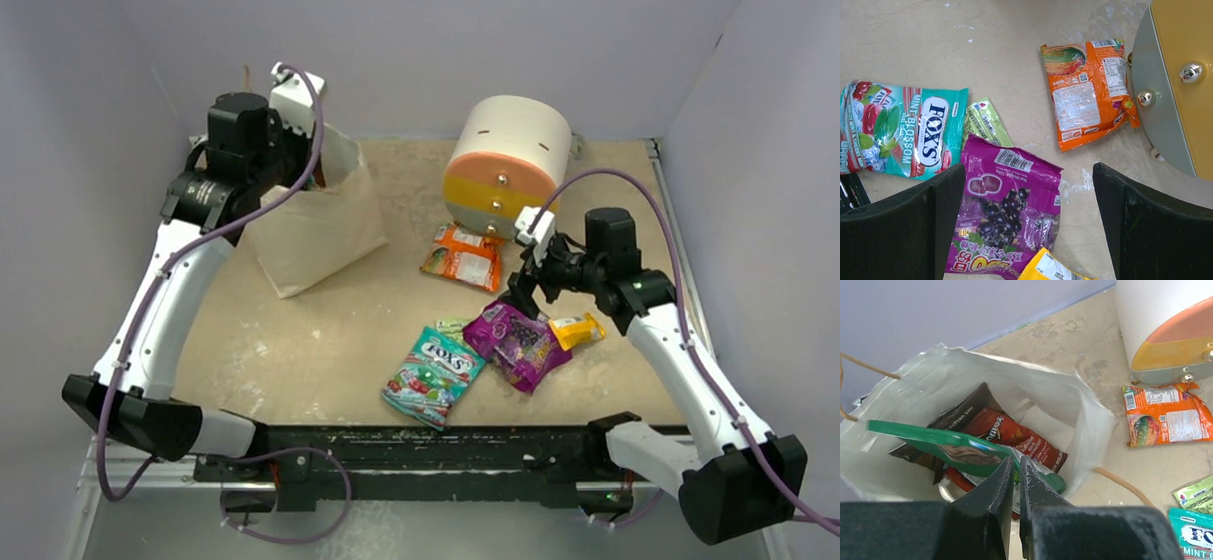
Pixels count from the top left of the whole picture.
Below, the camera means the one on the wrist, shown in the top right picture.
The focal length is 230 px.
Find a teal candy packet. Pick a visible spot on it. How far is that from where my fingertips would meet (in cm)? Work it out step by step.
Where the fingertips would meet: pixel (1028, 167), depth ≈ 15.0 cm
Teal candy packet: pixel (898, 134), depth ≈ 29.6 cm
Ahead = object depth - fingertip depth = 29.6 - 15.0 = 14.6 cm
Right of the fingertips ≈ -17.1 cm
Down from the fingertips ≈ -2.7 cm
Distance = √(ahead² + right² + down²) = √(14.6² + (-17.1)² + (-2.7)²) = 22.6 cm
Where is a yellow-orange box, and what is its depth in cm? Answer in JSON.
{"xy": [1052, 269], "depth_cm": 26.3}
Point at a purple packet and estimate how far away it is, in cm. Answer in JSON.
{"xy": [1006, 222], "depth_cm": 26.1}
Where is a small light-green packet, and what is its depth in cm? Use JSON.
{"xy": [985, 122], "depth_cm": 32.8}
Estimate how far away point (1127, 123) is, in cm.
35.4
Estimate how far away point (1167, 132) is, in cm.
28.3
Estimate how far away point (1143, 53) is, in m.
0.30
